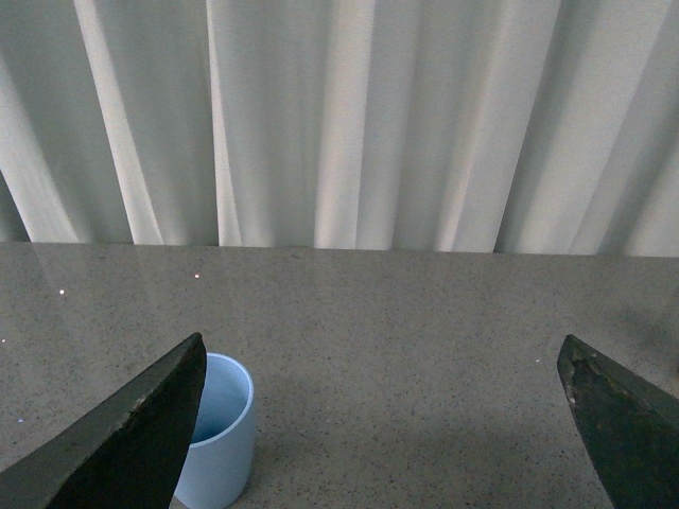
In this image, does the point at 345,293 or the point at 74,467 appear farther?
the point at 345,293

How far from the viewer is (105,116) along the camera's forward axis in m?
0.531

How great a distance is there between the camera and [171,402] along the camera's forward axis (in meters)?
0.082

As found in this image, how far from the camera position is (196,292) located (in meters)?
0.558

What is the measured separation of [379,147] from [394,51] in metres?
0.119

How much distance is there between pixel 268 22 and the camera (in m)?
0.498

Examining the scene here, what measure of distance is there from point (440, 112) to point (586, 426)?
1.773ft

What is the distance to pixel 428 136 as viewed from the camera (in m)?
0.588

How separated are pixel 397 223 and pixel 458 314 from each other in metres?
0.186

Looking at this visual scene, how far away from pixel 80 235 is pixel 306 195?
1.168 feet

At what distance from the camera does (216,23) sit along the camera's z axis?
1.536 ft

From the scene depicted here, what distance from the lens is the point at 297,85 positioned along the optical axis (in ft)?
1.813

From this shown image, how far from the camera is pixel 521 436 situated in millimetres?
387

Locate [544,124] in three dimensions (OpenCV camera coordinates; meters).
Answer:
(0.278, -0.184, 0.569)

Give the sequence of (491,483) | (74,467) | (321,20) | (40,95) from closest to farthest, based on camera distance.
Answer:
(74,467) < (491,483) < (321,20) < (40,95)

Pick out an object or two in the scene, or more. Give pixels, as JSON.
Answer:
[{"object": "light blue cup", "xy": [218, 431]}]

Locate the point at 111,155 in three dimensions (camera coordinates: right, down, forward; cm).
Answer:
(-32.3, -15.0, 59.7)

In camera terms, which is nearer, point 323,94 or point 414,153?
point 323,94
